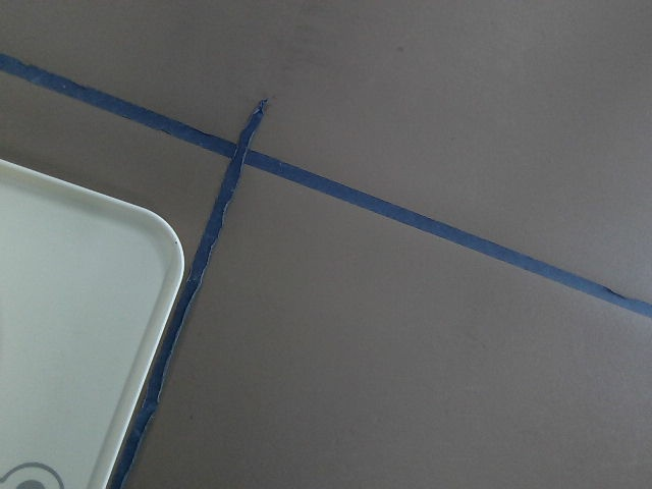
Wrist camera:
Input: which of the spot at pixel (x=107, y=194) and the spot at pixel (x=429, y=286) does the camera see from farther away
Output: The spot at pixel (x=429, y=286)
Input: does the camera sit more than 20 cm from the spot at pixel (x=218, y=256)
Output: Yes
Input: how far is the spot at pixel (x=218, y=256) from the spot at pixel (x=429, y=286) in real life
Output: 14.4 cm
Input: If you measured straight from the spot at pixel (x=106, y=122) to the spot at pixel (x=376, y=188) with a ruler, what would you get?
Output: 17.5 cm
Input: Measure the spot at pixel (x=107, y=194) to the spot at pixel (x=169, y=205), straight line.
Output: 3.6 cm
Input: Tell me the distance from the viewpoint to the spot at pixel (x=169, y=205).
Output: 29.2 cm
